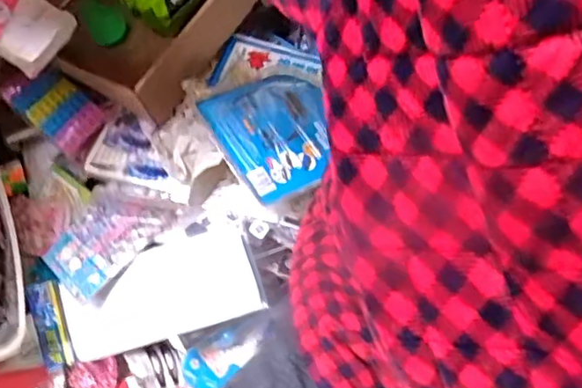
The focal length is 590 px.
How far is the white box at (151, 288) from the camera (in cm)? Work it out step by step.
Endpoints: (66, 322), (253, 265)
True size: about 23.6 cm
Apparent size = sqrt((253 - 66)^2 + (322 - 265)^2) = 195 px
Depth = focal length * true size / apparent size = 590 * 23.6 / 195 = 71.4 cm
